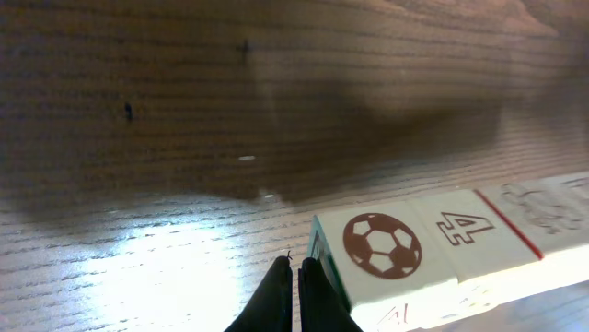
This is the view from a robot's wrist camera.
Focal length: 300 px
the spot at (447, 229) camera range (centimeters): 9.4
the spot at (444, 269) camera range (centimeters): 8.3
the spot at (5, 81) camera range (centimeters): 7.2
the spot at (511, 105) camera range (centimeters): 15.6
